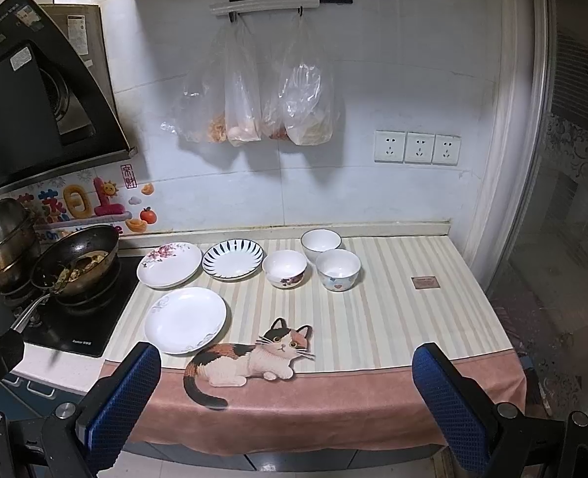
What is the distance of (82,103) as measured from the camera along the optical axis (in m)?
0.564

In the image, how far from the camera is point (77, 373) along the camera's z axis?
1.775 ft

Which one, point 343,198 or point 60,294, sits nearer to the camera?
point 60,294

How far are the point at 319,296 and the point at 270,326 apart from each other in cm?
14.8

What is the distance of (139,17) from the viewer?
558 millimetres

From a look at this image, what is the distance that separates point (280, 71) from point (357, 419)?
2.490 feet

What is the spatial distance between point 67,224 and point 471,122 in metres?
1.412

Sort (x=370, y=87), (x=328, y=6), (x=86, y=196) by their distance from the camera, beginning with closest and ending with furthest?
(x=328, y=6)
(x=370, y=87)
(x=86, y=196)

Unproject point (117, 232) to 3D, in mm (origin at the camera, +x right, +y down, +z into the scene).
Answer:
(-509, -24, 773)

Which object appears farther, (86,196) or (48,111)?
(86,196)

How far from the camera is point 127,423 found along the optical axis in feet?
0.256

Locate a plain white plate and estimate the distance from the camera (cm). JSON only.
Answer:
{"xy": [186, 320], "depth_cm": 70.0}

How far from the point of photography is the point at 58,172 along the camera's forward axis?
71.7cm

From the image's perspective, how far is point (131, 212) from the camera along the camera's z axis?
2.992 feet

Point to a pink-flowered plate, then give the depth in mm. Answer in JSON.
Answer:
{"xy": [169, 264], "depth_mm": 886}

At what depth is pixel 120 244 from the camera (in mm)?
964

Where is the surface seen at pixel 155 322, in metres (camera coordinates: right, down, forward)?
(-0.341, 0.202, 0.674)

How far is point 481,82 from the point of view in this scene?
0.656 meters

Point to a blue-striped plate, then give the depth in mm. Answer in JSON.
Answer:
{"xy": [233, 259], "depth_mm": 891}

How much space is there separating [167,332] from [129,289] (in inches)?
9.10
